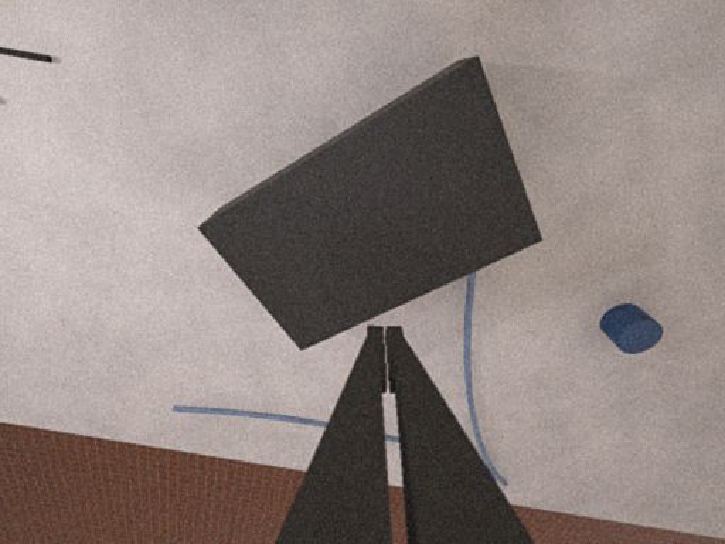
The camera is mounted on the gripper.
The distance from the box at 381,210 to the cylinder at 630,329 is 24.9 centimetres.
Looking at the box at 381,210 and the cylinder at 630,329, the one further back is the cylinder.
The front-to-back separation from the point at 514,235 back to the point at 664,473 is 20.7 centimetres.
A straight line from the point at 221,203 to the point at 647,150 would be 32.5 centimetres long.
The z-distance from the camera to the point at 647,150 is 25.6 centimetres.
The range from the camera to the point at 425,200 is 22.5 centimetres.
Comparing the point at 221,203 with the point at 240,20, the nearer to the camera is the point at 240,20.
